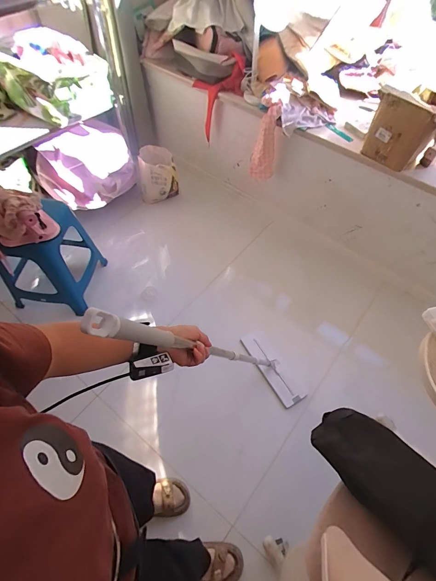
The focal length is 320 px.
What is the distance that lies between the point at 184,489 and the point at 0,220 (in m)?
1.22

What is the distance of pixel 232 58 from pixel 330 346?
164.0cm

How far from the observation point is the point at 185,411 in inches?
59.78

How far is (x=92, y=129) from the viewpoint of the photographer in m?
1.74

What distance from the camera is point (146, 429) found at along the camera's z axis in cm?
137.3

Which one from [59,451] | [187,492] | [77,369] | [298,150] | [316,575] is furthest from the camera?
[298,150]

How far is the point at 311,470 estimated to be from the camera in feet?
4.29

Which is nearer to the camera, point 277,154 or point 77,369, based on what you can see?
point 77,369

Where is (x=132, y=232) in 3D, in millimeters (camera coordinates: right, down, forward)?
(-592, -398, 2234)

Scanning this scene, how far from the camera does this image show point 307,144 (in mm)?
1594

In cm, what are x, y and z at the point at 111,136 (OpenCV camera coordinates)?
(-58.2, -84.4, 177.6)

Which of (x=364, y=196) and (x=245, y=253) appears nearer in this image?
(x=364, y=196)

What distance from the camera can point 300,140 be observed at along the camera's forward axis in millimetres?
1602

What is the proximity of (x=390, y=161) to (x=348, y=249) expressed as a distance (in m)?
0.60

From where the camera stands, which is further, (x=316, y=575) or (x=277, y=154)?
(x=277, y=154)

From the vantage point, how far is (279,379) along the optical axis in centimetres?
151.5

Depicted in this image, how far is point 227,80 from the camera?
67.17 inches

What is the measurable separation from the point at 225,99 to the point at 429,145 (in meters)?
1.03

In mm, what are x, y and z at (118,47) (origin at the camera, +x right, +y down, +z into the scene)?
(-508, -1247, 1658)

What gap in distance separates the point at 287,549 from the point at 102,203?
1829 mm

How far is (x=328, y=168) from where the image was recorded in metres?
1.65

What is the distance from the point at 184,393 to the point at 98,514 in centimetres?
126.8

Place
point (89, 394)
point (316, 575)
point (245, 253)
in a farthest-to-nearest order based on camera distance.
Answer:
1. point (245, 253)
2. point (89, 394)
3. point (316, 575)
